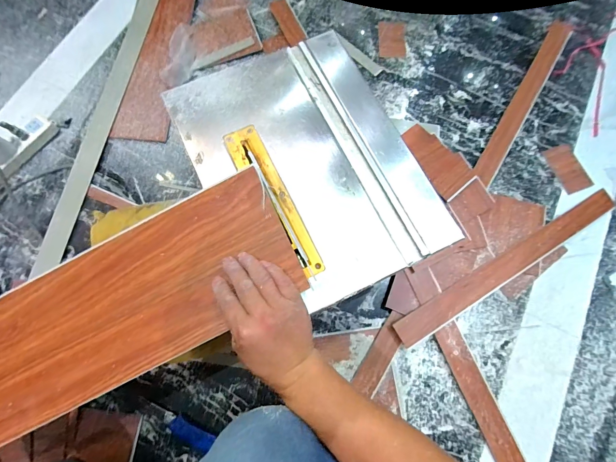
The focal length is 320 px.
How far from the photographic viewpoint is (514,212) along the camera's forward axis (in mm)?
730

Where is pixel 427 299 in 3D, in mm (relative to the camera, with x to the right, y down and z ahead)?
(248, 143, 666)

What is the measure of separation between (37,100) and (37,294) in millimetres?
643

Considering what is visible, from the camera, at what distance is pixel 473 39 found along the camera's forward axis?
0.91 metres

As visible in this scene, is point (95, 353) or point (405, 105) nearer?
point (95, 353)

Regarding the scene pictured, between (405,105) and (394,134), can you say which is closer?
(394,134)

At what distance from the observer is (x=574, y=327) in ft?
2.27

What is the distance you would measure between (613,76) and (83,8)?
1.51 metres

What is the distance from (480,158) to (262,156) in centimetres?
58.9

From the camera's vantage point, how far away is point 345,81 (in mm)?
514

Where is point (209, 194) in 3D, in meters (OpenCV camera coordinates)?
(-0.134, -0.050, 0.436)

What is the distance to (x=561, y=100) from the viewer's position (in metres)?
0.85

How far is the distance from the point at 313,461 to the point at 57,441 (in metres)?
0.61

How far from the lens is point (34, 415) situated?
1.277ft

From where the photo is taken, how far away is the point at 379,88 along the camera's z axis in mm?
849

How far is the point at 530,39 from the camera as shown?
909 mm

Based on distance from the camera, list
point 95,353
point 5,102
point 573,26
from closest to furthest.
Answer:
point 95,353 < point 5,102 < point 573,26

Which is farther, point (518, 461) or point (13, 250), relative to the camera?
point (13, 250)

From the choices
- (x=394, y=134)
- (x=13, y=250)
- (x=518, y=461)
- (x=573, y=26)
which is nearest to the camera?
(x=394, y=134)

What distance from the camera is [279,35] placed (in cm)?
88.8

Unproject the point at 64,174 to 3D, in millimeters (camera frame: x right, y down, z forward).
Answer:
(-576, -133, 756)

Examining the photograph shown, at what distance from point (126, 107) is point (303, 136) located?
0.59 metres

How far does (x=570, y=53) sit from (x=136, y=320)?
1.23 metres
